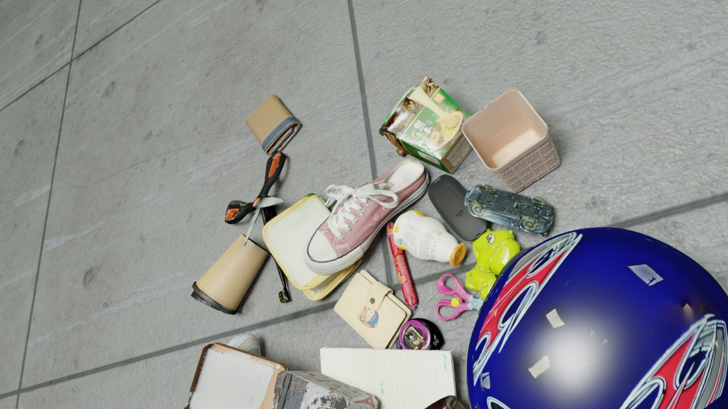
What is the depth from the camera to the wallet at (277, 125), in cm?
104.5
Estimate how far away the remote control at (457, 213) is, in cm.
77.0
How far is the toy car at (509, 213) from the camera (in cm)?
71.6
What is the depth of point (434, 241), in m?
0.731
